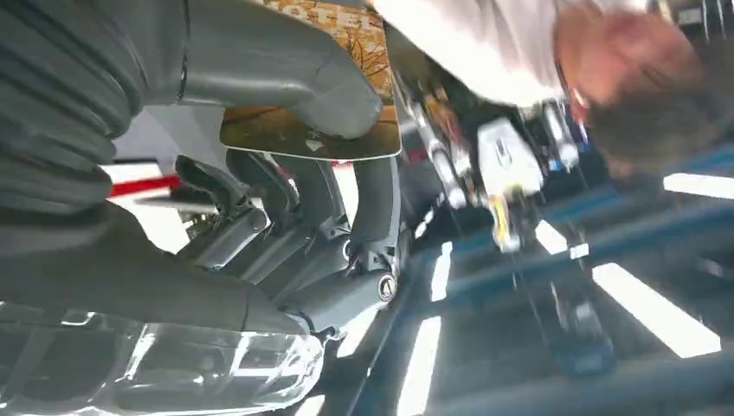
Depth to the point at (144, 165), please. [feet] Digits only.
8.6
